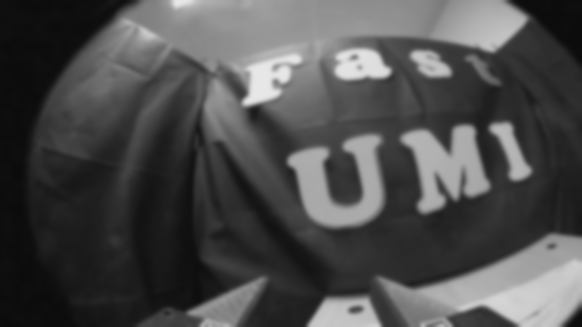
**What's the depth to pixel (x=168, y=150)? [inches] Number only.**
25

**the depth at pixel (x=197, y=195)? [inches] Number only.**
28

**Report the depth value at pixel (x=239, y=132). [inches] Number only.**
29

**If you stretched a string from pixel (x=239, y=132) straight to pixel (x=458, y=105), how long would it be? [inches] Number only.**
34

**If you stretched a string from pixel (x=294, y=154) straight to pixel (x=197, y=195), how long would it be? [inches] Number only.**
17

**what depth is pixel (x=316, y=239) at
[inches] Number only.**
23

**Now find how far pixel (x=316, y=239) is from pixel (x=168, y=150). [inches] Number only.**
25

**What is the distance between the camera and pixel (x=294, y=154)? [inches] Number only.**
25

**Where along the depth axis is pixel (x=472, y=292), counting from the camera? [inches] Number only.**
11

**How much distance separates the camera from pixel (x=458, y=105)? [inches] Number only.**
22

